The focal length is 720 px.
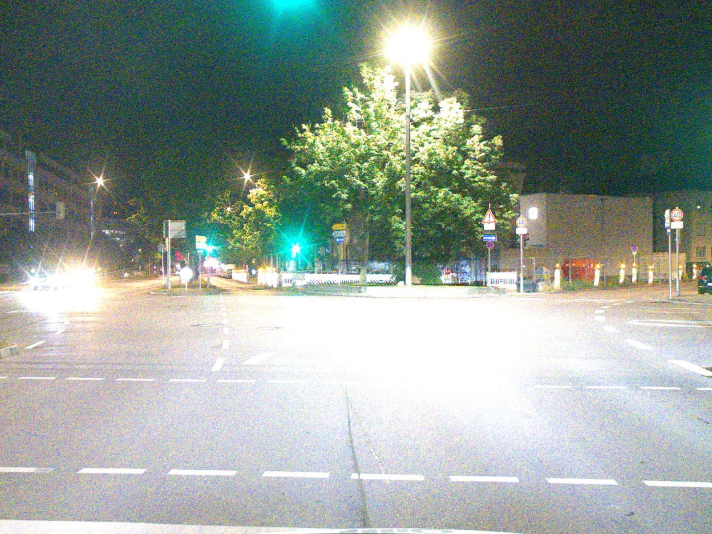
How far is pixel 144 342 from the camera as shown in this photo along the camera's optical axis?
47.9ft

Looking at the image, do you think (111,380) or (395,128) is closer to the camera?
(111,380)

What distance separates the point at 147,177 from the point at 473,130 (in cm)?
2743

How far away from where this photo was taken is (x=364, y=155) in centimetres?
3906

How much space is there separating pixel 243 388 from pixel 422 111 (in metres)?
35.2

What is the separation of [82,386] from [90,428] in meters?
2.63

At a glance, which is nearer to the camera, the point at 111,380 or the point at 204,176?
the point at 111,380

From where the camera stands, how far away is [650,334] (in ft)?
50.8

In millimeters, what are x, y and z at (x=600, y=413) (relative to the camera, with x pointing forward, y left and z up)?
(7603, -2586, -1479)

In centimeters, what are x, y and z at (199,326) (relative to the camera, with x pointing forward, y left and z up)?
(1880, 410, -148)

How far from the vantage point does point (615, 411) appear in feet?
25.1

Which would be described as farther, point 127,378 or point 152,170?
point 152,170

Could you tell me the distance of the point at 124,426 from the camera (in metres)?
6.99

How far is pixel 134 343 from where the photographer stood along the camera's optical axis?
14582 millimetres

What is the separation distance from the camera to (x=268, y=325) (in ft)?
60.6

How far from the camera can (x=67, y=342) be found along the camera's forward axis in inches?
579

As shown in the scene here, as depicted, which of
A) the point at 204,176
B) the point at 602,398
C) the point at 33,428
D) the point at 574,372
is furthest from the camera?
the point at 204,176

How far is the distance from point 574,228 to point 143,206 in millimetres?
43419

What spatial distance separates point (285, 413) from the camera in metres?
7.73

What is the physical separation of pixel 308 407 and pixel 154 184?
52.2 m

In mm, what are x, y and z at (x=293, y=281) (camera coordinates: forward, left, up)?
(50415, 4378, -992)

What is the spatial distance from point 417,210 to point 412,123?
5110 mm

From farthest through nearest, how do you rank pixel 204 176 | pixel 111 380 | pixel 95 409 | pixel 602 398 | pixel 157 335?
pixel 204 176 → pixel 157 335 → pixel 111 380 → pixel 602 398 → pixel 95 409
